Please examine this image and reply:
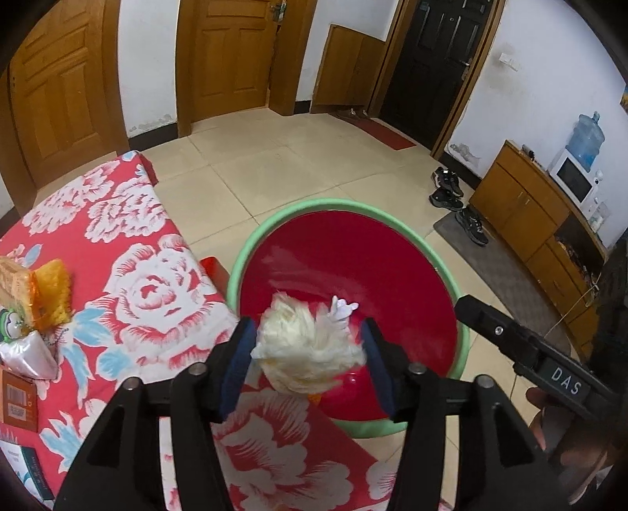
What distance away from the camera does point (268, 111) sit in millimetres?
1801

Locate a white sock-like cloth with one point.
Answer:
(342, 309)

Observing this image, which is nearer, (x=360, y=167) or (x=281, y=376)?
(x=281, y=376)

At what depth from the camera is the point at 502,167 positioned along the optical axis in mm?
1058

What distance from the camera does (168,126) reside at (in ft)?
3.95

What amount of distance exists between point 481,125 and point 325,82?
138.6 cm

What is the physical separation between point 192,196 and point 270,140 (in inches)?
27.86

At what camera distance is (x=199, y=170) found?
1.14m

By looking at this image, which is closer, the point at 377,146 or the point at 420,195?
the point at 420,195

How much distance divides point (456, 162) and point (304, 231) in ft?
7.02

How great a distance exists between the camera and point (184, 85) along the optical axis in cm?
106.0

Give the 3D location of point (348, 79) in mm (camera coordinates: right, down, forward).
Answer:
(351, -1680, 1773)

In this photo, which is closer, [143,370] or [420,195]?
[143,370]

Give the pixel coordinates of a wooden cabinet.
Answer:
(530,212)

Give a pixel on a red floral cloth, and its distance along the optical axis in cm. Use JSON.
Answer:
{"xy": [130, 252], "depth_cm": 16.5}

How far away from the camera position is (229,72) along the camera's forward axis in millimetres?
1367

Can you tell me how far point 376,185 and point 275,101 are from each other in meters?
1.26

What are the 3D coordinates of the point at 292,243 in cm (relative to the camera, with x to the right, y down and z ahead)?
(-2.1, -1.9, 28.1)

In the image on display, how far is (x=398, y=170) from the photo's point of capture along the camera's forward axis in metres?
1.52

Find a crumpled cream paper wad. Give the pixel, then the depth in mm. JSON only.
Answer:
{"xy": [306, 350], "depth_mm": 111}

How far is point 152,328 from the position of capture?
0.13m
